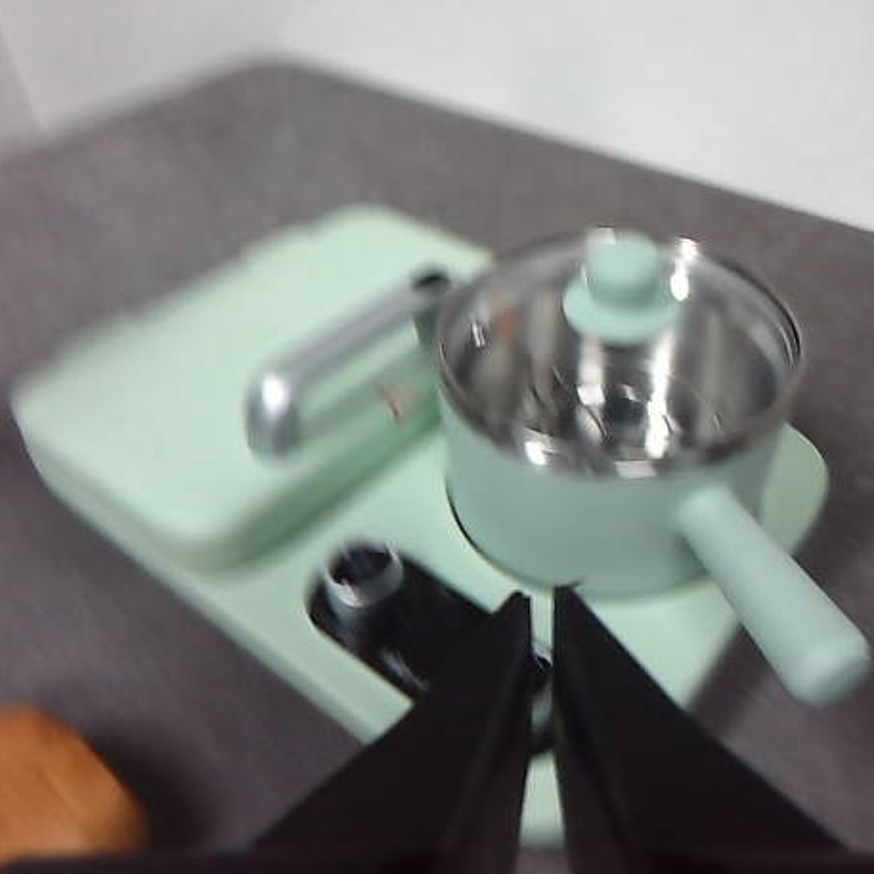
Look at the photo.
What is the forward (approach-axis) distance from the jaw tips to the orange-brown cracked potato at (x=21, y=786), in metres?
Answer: 0.150 metres
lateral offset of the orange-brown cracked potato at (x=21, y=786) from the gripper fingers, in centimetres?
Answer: 19.6 centimetres left
